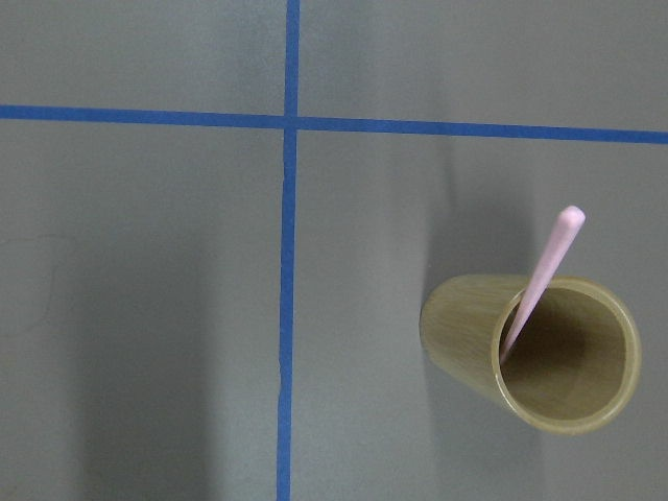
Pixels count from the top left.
The tan cup at (567, 378) less wide than 3.9 inches? Reply YES or NO. YES
What is the distance between the camera and the tan cup at (567, 378)? Give it in inches. Number only. 10.9
